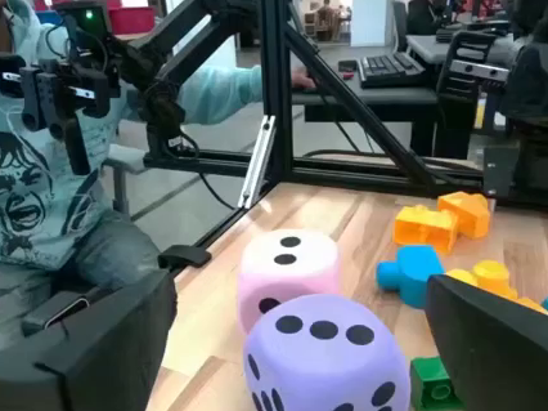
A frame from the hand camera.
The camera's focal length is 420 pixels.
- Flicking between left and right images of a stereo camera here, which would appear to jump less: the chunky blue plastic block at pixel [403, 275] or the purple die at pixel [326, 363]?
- The chunky blue plastic block
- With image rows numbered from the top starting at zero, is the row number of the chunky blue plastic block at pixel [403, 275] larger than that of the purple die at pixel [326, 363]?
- No
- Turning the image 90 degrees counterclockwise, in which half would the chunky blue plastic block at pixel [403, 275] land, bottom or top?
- Top
